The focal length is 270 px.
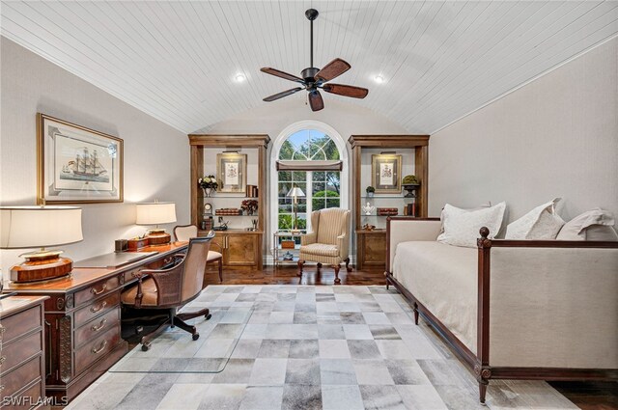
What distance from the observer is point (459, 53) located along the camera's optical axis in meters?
2.87

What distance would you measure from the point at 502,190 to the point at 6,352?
415 cm

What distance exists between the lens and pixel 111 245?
3.10 meters

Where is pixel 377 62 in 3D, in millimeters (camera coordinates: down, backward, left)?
(-1865, -3578, -889)

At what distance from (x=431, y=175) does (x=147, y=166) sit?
4599 millimetres

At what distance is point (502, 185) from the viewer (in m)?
3.06

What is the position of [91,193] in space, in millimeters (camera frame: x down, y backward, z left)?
(-118, -2799, 2223)

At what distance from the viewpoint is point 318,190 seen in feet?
18.3

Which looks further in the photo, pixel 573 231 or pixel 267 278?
pixel 267 278

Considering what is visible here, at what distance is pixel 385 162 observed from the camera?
530cm

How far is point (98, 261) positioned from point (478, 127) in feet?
14.9

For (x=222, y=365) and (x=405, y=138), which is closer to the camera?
(x=222, y=365)

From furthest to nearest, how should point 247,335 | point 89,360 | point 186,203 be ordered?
point 186,203
point 247,335
point 89,360

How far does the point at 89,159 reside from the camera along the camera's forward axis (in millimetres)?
2762

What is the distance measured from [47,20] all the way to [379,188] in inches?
188

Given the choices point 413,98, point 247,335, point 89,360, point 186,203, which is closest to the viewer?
point 89,360

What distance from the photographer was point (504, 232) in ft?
9.65

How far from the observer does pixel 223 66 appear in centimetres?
351

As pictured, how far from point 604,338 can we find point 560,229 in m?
0.81

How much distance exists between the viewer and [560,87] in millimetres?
2387

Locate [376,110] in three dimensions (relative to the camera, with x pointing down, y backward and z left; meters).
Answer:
(-1.80, -5.21, -1.28)

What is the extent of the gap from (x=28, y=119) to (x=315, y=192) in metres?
4.17

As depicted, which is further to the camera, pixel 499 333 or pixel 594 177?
pixel 594 177
